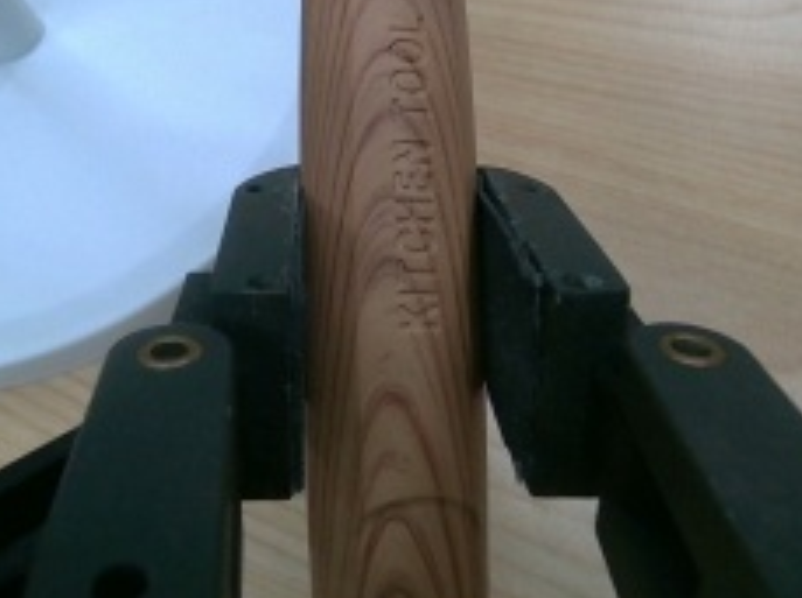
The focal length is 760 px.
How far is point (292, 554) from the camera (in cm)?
15.5
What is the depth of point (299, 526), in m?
0.157
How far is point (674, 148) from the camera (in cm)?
18.8
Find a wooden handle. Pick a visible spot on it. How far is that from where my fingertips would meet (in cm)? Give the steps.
Where the fingertips would meet: at (405, 253), depth ≈ 11.2 cm
Wooden handle: at (393, 473), depth ≈ 8.5 cm
Ahead = object depth - fingertip depth = 8.5 - 11.2 = -2.7 cm
Right of the fingertips ≈ -0.3 cm
Down from the fingertips ≈ 2.3 cm
Distance = sqrt(ahead^2 + right^2 + down^2) = sqrt((-2.7)^2 + (-0.3)^2 + 2.3^2) = 3.6 cm
